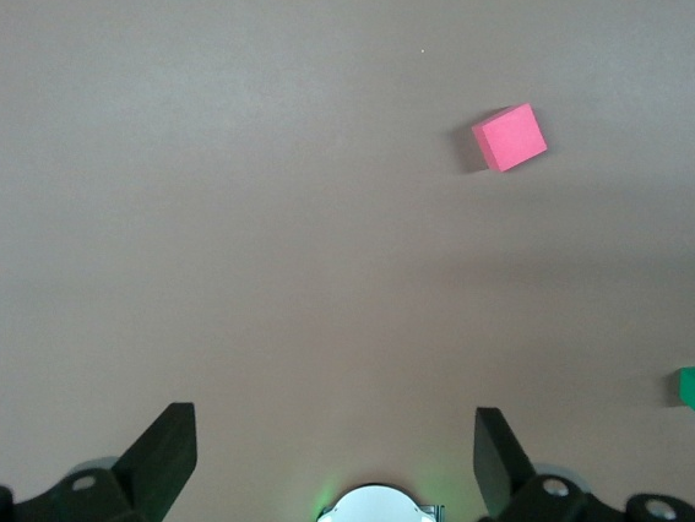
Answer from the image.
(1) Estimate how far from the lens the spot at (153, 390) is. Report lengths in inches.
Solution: 28.6 inches
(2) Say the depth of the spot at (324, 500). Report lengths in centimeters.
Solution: 76.1 centimeters
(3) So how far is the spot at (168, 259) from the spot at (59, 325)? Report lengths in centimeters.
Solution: 20.1 centimeters
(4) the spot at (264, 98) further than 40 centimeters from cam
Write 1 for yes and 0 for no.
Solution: 1
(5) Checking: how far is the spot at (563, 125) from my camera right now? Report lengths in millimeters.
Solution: 589 millimeters
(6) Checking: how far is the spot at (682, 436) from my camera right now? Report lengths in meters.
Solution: 0.693 meters
